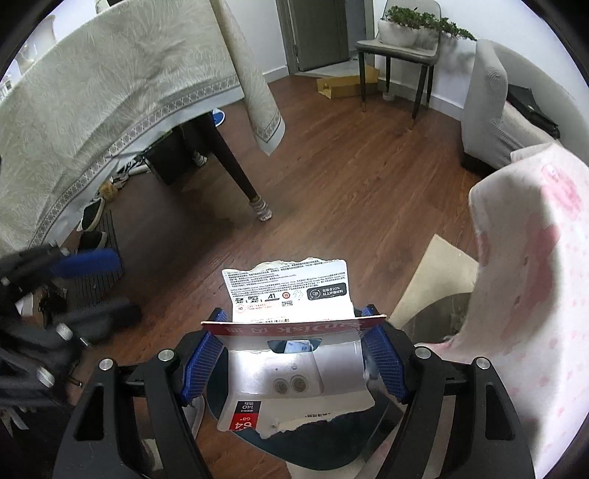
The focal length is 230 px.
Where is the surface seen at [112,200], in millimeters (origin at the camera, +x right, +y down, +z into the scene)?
(-1107, -290, 1032)

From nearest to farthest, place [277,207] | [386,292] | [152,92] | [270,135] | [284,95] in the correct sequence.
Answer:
[152,92] → [270,135] → [386,292] → [277,207] → [284,95]

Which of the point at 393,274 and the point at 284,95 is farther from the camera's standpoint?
the point at 284,95

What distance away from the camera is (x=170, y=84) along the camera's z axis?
0.25 metres

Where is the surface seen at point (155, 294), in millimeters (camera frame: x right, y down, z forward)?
(-474, 160, 660)

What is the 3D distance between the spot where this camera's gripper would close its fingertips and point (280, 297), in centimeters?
1.3

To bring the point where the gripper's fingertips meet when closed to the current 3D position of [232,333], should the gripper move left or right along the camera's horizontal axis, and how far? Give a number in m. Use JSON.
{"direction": "left", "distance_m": 0.028}

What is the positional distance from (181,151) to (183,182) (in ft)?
0.51

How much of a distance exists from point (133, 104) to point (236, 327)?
377 mm

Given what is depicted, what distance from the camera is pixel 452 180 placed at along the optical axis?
2.420 feet

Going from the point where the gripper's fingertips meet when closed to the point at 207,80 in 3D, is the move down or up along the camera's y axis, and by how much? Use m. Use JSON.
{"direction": "up", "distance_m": 0.315}

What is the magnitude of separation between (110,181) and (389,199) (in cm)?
154.4

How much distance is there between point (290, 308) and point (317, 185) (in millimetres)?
722

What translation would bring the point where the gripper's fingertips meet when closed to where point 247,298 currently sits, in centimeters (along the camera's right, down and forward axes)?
(-3.0, -0.5, 0.8)

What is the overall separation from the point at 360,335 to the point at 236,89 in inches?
15.98

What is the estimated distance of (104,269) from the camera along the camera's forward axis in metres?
0.12

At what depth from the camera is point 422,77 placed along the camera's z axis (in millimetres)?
708

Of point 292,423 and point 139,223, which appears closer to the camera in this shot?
point 292,423

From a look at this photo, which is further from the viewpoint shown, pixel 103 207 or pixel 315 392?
pixel 103 207

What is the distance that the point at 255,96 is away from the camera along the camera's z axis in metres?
0.35

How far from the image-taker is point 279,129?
42.4 cm

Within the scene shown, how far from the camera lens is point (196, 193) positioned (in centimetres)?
88.6

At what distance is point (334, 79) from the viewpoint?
1.19m

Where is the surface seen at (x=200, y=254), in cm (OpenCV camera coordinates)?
(-31.4, 2.0, 71.7)

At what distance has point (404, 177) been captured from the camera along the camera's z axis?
0.77 meters

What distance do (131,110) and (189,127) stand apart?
70.6 cm

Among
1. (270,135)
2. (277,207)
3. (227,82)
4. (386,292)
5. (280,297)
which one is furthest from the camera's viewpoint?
(277,207)
